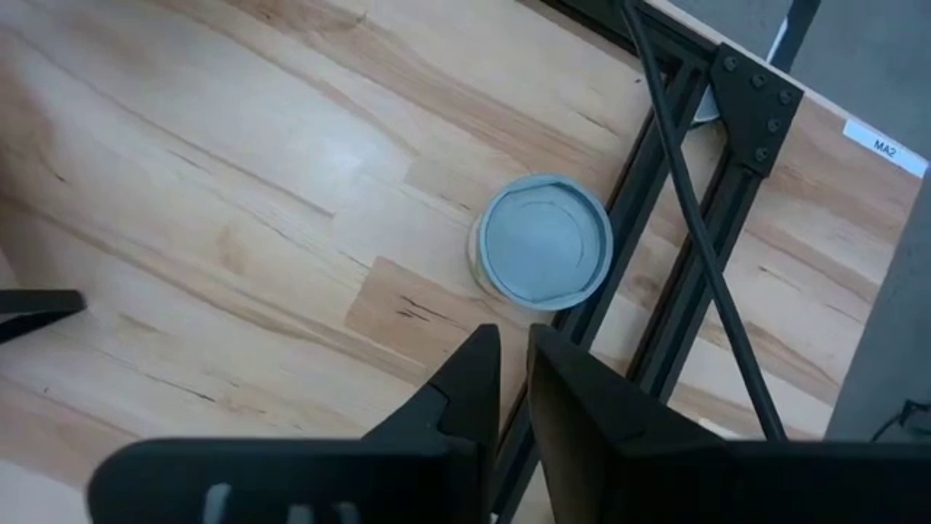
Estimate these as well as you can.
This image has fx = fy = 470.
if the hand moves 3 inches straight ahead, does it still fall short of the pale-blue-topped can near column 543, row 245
Yep.
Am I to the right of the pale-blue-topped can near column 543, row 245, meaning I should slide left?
Nope.
